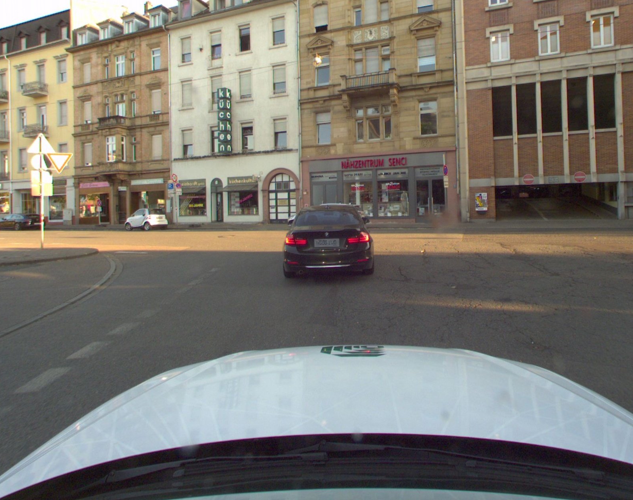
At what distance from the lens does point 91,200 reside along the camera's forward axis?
38.3m

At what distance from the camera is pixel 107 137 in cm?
3336

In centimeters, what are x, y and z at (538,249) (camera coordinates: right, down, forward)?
(600, -2, 1008)

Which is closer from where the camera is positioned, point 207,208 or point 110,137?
point 207,208

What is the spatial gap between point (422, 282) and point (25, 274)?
950 centimetres

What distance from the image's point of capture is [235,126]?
94.5 feet

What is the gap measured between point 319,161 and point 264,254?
16.0 metres

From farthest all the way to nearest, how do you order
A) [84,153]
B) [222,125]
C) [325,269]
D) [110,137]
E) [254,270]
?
[84,153] → [110,137] → [222,125] → [254,270] → [325,269]

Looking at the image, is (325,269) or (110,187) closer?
(325,269)

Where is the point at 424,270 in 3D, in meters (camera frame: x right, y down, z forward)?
(2.21, 0.40, 7.82)

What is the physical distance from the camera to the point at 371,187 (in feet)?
93.3

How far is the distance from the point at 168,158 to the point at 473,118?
930 inches

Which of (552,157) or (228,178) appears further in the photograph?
(228,178)

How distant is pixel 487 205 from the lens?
2186 cm

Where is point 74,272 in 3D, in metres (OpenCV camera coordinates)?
(-5.91, 0.49, 10.18)

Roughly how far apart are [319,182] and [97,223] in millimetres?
21621

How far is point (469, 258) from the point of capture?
29.9ft

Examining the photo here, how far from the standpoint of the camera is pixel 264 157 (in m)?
28.1

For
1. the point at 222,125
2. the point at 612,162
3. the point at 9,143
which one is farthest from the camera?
the point at 9,143

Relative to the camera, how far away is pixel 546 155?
20.6 meters

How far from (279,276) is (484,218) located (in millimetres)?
18082

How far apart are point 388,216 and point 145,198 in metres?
21.4

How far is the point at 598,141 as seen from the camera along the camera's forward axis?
1947cm
